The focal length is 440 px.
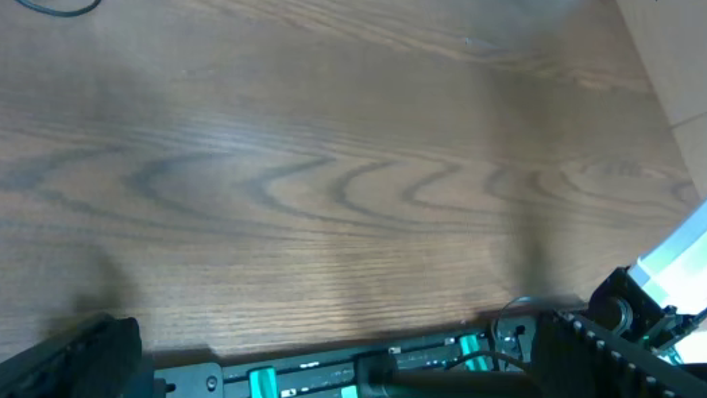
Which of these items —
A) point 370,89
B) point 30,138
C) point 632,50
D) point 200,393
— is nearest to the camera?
point 200,393

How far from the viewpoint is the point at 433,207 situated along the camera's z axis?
1.829 ft

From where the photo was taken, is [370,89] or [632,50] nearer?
[370,89]

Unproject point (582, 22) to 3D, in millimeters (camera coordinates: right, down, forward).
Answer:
(475, -368, 910)

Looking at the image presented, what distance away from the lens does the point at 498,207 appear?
611 mm

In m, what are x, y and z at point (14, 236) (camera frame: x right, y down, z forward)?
(-0.274, 0.031, 0.343)

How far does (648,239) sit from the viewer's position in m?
0.754

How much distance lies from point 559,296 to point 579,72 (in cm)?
46.2

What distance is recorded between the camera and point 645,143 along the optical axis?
0.859m

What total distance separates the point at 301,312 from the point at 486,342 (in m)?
0.217

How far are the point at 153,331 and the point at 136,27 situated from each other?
0.310 metres

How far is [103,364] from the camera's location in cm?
8.6

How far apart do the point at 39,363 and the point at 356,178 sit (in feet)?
1.489

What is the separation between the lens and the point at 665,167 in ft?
2.828

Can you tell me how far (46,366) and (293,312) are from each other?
37.0cm

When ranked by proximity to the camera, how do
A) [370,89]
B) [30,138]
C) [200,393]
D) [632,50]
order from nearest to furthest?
[200,393]
[30,138]
[370,89]
[632,50]

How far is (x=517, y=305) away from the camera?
569 millimetres

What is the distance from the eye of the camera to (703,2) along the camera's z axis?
2.884ft

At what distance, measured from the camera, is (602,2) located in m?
0.986

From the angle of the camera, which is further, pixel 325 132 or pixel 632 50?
pixel 632 50

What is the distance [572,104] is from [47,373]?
86.5 centimetres

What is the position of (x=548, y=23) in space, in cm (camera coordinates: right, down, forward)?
(37.6, -33.9, 84.5)
